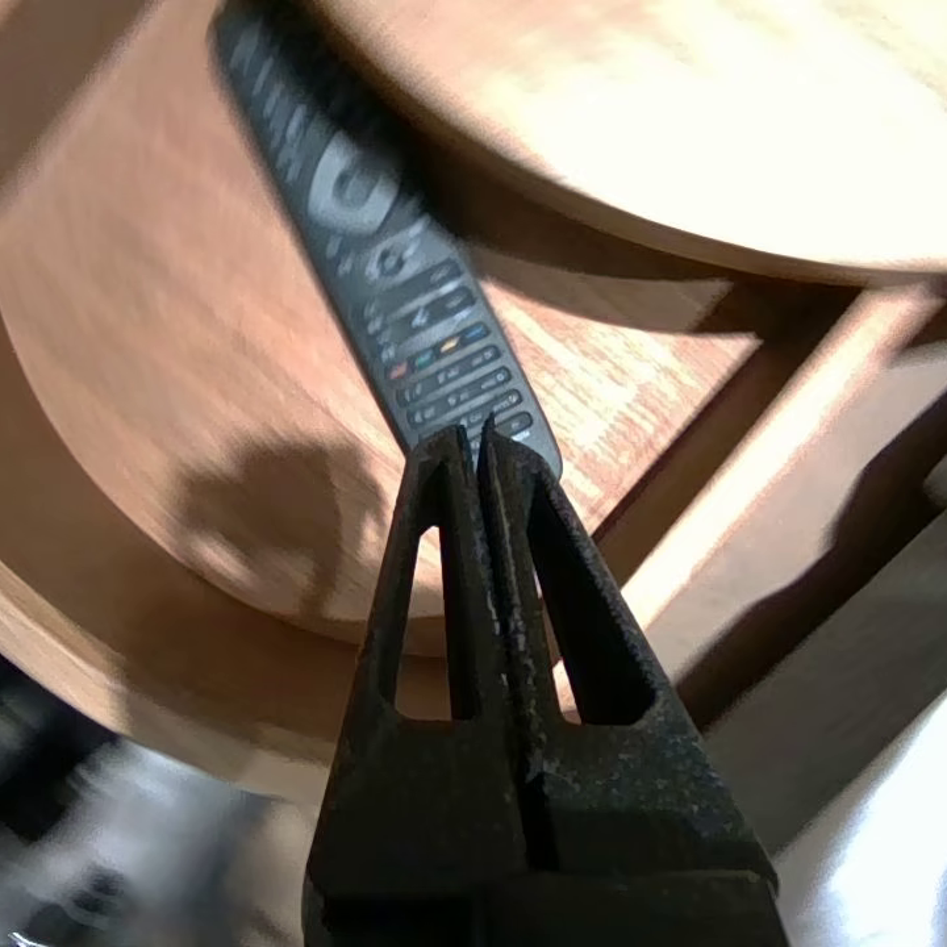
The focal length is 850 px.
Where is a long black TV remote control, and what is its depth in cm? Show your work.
Pixel: (396, 278)
Edge pixels: (317, 275), (434, 218)
Span in the image = √((434 − 317)² + (275 − 218)²) = 130 px
Physical span ≈ 4.7 cm
Distance = focal length × physical span ÷ span in the image = 850 × 4.7 ÷ 130 = 30.7 cm
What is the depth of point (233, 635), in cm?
29.8
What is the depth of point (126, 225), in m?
0.33
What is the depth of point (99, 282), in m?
0.33
